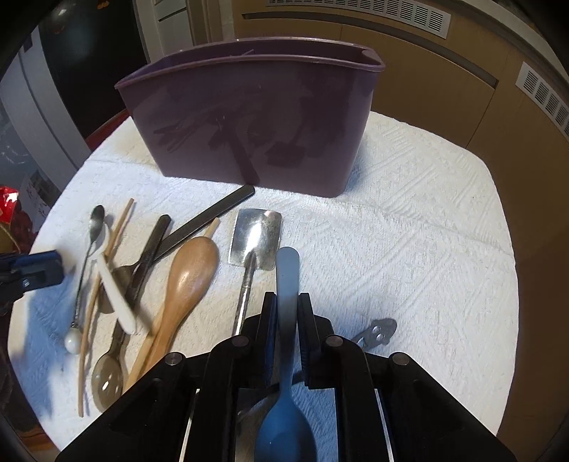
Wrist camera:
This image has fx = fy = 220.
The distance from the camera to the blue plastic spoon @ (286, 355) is 0.112 meters.
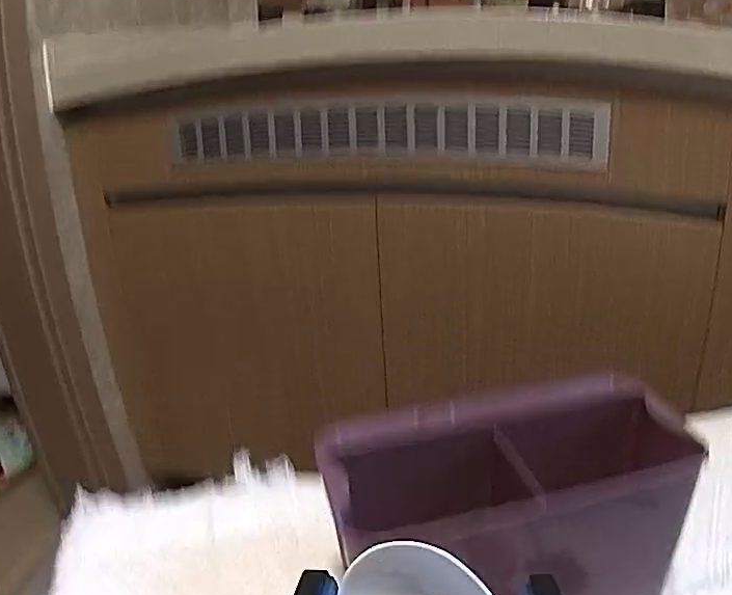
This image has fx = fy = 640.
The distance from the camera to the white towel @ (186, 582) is 0.363 meters.
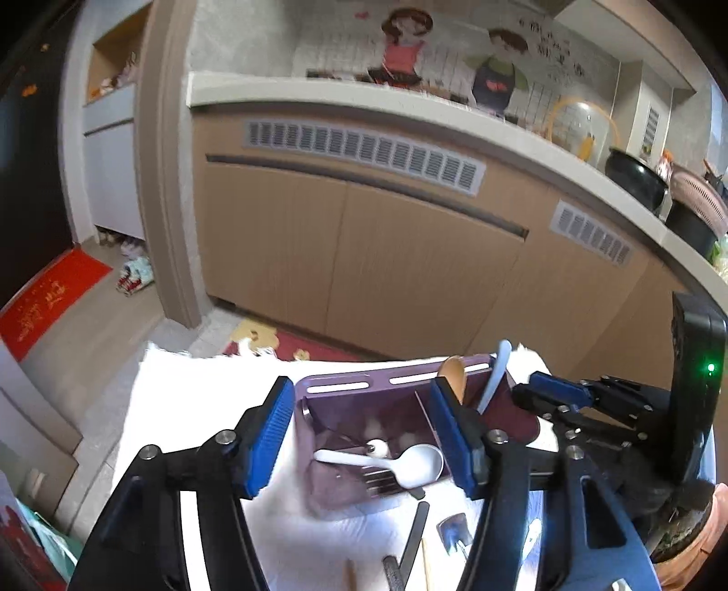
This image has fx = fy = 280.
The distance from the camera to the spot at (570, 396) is 0.160 meters.
